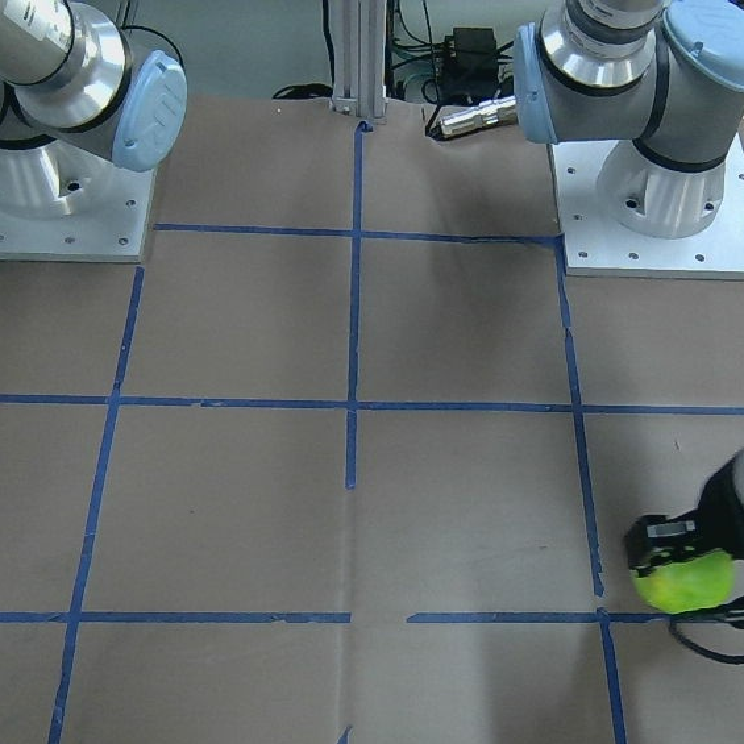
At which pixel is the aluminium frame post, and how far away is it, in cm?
(360, 88), 115.8 cm
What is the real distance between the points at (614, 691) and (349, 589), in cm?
26.1
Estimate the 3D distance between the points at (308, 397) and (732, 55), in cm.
54.7
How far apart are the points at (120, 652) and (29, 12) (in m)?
0.541
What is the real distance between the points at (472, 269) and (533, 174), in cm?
17.5
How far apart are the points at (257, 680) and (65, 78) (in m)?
0.556
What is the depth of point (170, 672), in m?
0.823
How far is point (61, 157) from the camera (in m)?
1.027
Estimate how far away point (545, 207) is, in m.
1.134
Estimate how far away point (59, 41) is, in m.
0.778
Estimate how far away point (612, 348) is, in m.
1.033
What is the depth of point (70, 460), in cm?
92.4
